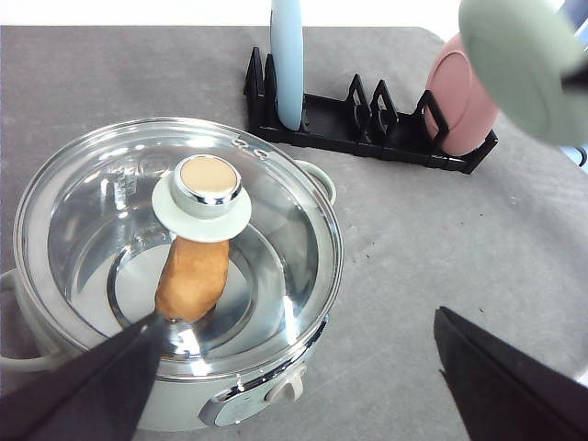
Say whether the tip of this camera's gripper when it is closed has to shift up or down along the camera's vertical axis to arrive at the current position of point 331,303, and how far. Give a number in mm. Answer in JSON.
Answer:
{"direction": "down", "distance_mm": 37}

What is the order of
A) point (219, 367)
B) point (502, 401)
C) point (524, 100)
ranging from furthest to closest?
1. point (524, 100)
2. point (219, 367)
3. point (502, 401)

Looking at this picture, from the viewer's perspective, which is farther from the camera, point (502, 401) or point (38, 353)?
point (38, 353)

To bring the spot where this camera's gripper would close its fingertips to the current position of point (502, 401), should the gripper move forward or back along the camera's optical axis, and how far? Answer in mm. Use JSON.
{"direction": "back", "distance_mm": 36}

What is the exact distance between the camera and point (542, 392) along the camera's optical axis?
0.251 feet

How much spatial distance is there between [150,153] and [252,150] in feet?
0.31

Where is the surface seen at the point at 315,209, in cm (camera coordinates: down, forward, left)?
(-1.1, 39.9, -1.4)

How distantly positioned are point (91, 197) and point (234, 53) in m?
0.50

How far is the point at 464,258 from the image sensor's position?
616 mm

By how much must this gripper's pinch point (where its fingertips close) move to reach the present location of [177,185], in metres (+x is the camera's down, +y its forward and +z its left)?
(-0.054, 0.158, 0.084)

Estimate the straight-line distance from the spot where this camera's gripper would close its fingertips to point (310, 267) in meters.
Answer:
0.27

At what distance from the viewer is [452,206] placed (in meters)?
0.69

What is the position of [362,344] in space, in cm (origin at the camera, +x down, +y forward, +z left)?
(14.0, 47.7, -7.0)

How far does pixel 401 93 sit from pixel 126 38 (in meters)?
0.53

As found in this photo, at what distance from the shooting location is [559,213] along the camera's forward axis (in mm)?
767

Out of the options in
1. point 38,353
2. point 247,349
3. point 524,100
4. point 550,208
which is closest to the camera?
point 247,349

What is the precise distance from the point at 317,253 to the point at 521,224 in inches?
19.38

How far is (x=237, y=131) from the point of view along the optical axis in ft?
1.34

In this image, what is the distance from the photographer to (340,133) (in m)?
0.70

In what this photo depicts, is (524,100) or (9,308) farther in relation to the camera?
(524,100)

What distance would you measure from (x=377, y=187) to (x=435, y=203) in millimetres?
102

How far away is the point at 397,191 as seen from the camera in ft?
2.18

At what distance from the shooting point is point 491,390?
0.09 meters

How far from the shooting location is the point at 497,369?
0.289ft

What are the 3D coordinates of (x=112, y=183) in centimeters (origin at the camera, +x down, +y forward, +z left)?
(-3.4, 37.2, 16.7)

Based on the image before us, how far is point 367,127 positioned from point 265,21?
1.211 feet

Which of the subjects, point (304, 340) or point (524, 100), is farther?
point (524, 100)
